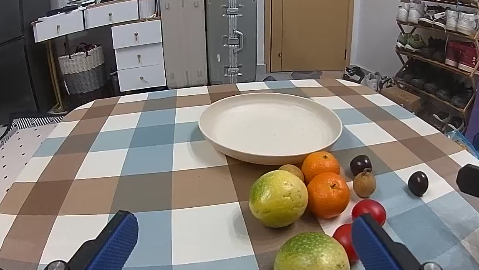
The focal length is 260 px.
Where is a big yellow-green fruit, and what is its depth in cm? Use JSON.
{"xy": [277, 198], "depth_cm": 22.5}
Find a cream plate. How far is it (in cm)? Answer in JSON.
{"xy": [273, 128], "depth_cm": 42.9}
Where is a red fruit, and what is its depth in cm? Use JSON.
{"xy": [366, 206], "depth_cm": 23.1}
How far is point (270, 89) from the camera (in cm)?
62.0
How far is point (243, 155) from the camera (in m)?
0.321
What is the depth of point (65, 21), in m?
1.429
